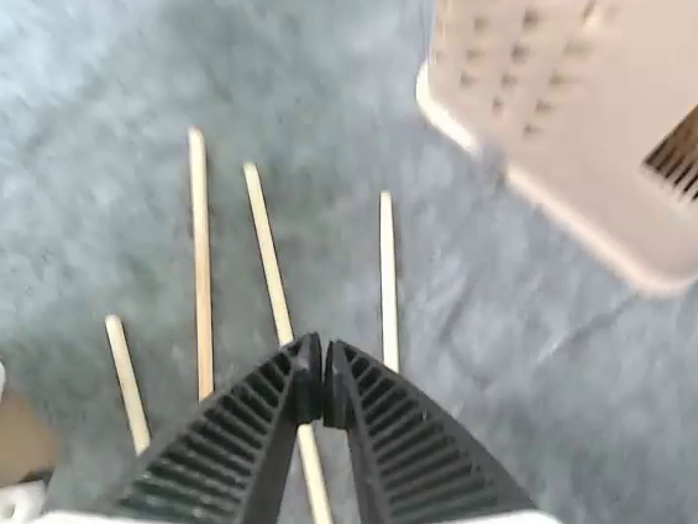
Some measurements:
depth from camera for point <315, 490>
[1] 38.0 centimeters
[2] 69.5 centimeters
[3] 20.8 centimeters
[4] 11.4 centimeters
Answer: [3]
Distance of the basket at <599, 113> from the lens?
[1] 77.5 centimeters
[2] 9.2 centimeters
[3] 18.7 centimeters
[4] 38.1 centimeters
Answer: [3]
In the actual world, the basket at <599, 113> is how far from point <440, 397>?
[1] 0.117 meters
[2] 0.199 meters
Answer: [1]
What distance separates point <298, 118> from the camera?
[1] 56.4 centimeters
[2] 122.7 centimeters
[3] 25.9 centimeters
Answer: [3]
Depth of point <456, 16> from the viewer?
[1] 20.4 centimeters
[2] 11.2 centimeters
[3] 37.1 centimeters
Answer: [1]
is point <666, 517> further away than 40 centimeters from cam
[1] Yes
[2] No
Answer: [2]
